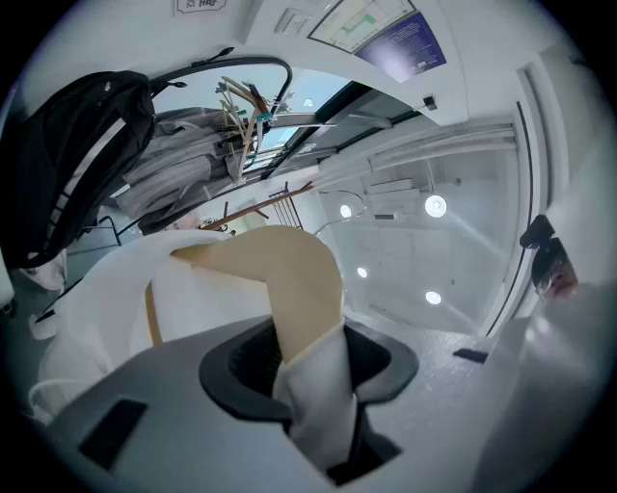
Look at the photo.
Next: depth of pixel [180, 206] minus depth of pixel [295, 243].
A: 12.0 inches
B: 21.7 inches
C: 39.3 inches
B
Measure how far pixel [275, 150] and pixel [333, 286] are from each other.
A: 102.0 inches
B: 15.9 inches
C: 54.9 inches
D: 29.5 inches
A
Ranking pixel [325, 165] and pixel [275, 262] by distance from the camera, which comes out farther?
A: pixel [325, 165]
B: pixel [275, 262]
A
